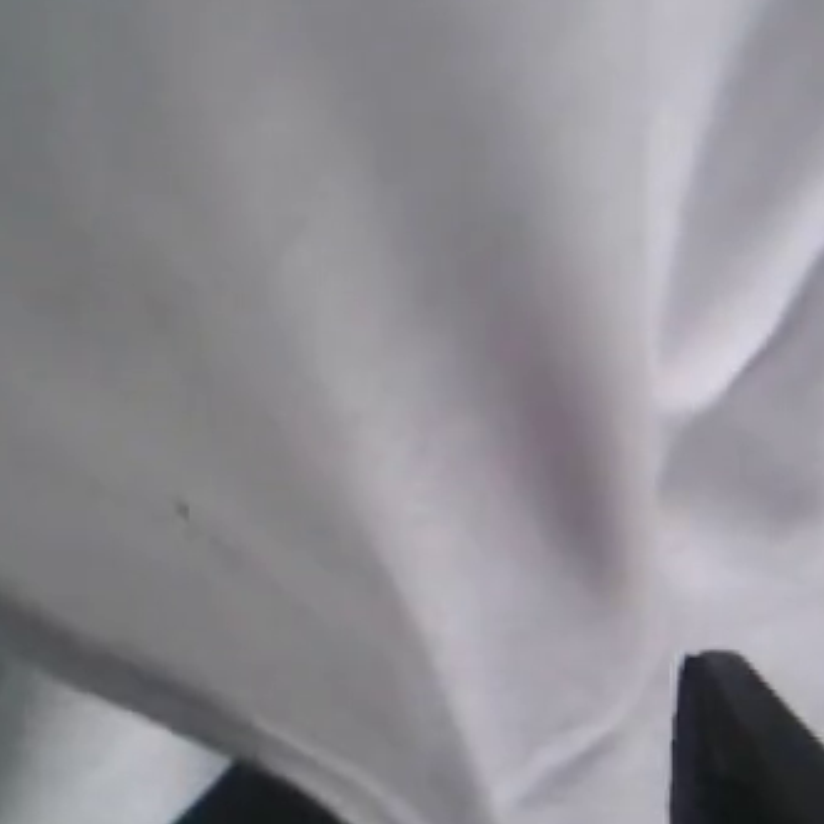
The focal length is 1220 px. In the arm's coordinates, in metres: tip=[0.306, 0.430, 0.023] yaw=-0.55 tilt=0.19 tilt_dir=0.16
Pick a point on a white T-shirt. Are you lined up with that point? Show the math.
White T-shirt: at (367, 307)
Where the gripper would land: (492, 597)
Gap right in the image ≈ -0.016 m
Gap up in the image ≈ 0.037 m
Image right, in the arm's axes = (cos(yaw), sin(yaw)) = (cos(-0.55), sin(-0.55)) = (0.853, -0.523)
Image up, in the arm's axes = (-sin(yaw), cos(yaw)) = (0.523, 0.853)
Move = gap right * image right + gap up * image up = -0.016 * (0.853, -0.523) + 0.037 * (0.523, 0.853) = (0.006, 0.040) m
New position = tip + move = (0.306, 0.430) + (0.006, 0.040) = (0.312, 0.470) m
Length of the move = sqrt(0.006^2 + 0.040^2) = 0.040 m
Lined up (within 0.02 m)? 0.040 >= 0.02, so no
